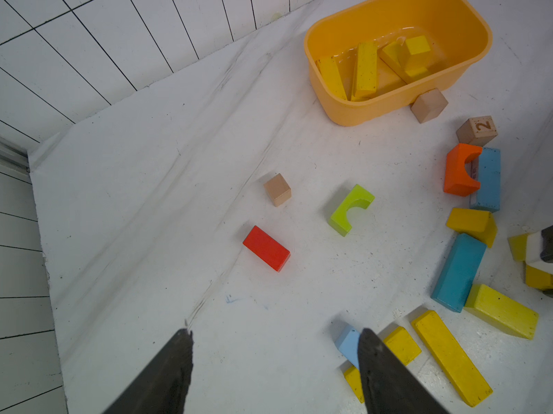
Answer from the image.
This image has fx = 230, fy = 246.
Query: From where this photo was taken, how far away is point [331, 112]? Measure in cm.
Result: 35.6 cm
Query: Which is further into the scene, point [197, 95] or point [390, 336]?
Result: point [197, 95]
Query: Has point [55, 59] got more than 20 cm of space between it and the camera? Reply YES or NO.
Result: YES
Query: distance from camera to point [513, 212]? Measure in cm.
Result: 32.6 cm
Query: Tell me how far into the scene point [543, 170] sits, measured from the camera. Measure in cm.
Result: 34.0 cm
